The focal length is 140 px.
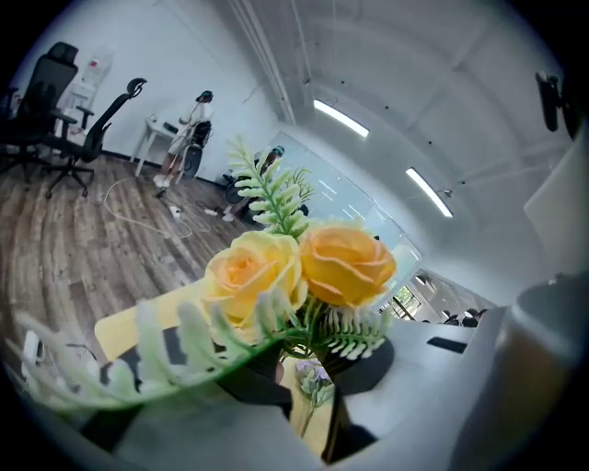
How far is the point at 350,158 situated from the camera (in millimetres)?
3467

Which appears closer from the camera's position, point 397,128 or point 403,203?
point 397,128

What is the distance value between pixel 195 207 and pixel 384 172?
14.735 ft

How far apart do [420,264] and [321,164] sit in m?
4.032

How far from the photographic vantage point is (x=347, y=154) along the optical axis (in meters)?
3.473

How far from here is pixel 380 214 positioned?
11.137 ft

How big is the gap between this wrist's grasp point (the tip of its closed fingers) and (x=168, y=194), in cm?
258.8

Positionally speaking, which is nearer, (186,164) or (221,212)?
(186,164)

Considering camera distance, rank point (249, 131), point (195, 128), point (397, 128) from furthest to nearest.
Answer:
point (249, 131)
point (397, 128)
point (195, 128)

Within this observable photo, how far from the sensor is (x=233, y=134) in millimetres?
2789

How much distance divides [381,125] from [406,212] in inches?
92.57

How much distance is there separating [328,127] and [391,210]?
3.005 meters

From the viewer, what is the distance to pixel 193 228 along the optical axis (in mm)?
1634

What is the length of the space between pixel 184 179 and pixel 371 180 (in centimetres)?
455.5

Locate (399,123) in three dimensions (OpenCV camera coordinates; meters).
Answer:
(2.217, -2.271, 2.045)

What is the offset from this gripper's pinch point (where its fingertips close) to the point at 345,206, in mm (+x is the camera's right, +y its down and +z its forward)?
(1367, -733, 3438)

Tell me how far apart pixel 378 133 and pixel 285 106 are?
2.420 m

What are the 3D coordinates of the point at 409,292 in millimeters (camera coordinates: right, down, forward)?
(3400, 1806, 3231)

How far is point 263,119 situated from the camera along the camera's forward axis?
3065mm

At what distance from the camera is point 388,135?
253.4cm

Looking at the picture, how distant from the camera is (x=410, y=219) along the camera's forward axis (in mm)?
3196

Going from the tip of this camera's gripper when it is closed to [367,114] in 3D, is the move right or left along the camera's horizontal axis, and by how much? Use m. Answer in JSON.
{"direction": "right", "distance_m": 1.708}

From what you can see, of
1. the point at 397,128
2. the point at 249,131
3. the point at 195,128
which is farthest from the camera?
the point at 249,131

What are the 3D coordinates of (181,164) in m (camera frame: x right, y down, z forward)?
(-1.681, -1.021, 1.639)

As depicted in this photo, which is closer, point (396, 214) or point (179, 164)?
point (179, 164)

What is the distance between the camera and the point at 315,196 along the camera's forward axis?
12.040ft

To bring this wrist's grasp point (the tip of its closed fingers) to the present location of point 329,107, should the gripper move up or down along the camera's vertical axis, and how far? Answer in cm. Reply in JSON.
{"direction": "up", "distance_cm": 251.1}
